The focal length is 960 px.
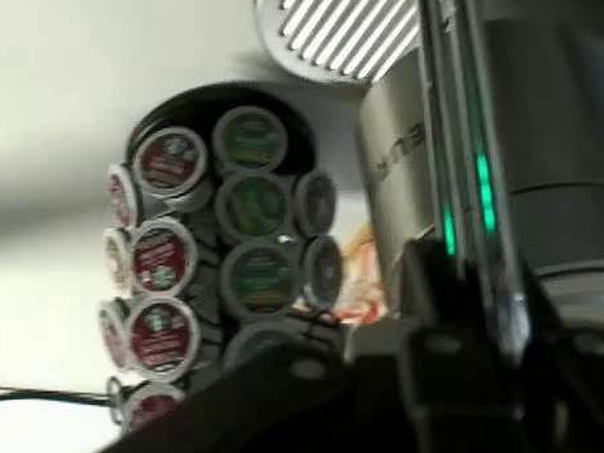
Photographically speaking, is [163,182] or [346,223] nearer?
[163,182]

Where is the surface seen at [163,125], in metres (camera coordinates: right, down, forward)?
(-0.099, -0.072, 0.681)

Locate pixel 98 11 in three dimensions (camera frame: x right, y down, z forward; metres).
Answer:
(-0.135, -0.142, 0.627)

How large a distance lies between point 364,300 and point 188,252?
0.276 m

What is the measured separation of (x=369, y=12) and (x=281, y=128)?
0.104 metres

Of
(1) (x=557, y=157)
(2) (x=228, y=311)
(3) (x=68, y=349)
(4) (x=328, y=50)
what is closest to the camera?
(1) (x=557, y=157)

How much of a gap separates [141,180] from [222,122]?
6.8 centimetres

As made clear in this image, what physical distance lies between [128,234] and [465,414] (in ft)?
1.817

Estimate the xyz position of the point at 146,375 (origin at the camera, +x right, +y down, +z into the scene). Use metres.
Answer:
(-0.092, 0.088, 0.567)

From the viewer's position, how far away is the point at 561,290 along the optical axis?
1.112 feet

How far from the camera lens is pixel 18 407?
101.8 cm

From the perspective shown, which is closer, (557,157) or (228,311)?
(557,157)

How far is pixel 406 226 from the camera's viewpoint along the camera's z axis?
377 millimetres

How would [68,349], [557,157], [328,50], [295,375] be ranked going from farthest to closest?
[68,349] > [328,50] > [557,157] > [295,375]

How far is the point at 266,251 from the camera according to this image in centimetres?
59.7

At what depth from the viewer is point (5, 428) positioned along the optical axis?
1051 mm

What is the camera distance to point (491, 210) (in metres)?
0.156

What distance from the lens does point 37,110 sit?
691 mm

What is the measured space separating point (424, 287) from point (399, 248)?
0.231 m

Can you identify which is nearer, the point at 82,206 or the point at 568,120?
the point at 568,120

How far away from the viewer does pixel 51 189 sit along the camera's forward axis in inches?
29.97

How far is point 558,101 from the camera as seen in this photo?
37.8cm
